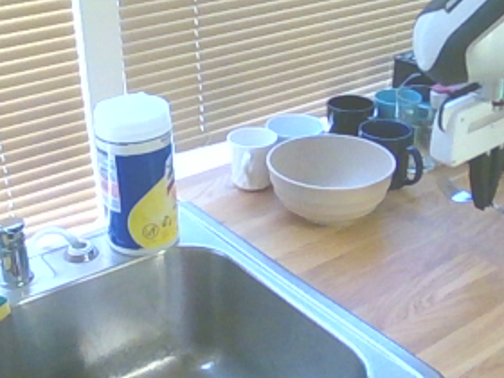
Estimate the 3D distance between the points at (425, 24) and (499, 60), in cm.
8.5
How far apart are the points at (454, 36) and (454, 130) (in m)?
0.18
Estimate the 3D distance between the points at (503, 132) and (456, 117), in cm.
10.1
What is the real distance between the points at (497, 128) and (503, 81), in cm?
7.9
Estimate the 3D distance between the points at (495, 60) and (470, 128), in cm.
15.3
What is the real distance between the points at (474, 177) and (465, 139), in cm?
9.6
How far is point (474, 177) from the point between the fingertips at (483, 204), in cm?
4.9
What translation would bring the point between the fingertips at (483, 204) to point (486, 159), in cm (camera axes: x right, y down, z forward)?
-1.6, -6.3, -4.6
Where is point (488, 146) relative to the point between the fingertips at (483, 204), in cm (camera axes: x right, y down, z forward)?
-2.1, -8.0, -6.4
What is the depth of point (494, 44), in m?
0.74
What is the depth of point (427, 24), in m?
0.76
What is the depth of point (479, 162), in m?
0.93
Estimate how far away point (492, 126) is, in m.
0.90
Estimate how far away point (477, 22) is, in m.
0.68
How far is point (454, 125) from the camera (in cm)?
86.5
